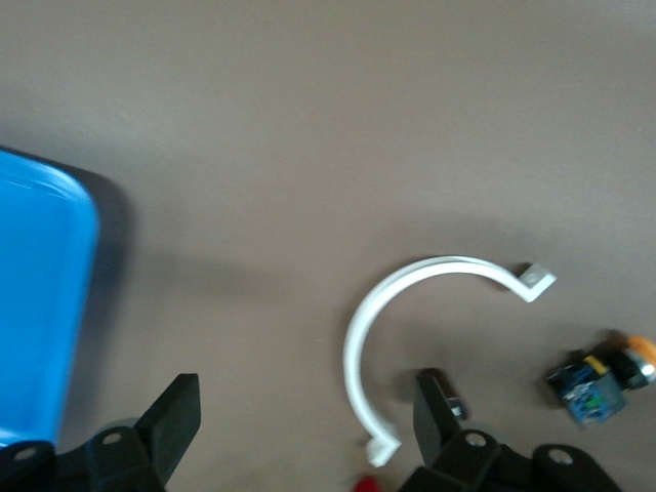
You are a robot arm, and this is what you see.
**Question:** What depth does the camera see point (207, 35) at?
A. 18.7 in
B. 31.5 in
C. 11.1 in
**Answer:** C

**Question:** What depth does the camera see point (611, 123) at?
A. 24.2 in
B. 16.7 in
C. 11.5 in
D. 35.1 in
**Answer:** C

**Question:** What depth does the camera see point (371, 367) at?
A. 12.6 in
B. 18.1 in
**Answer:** A

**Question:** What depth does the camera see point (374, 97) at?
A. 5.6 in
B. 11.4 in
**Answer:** B

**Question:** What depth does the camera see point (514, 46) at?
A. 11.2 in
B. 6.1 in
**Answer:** A

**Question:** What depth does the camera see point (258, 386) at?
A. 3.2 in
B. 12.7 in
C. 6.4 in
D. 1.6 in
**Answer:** B

